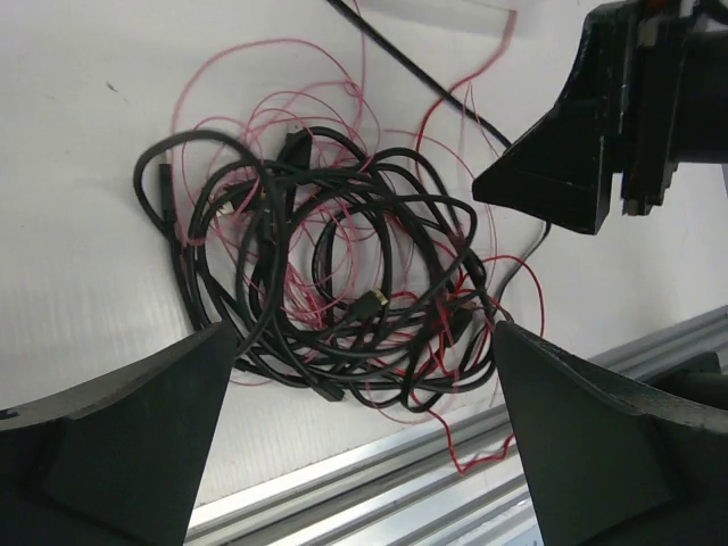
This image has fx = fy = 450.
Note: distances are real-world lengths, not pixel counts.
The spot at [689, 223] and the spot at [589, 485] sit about sixty-six centimetres from each other.
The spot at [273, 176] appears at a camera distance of thirty centimetres.
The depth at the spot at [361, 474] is thirty-four centimetres.
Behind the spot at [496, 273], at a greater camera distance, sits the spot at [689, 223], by eighteen centimetres.
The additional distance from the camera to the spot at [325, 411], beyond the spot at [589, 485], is twenty-four centimetres.
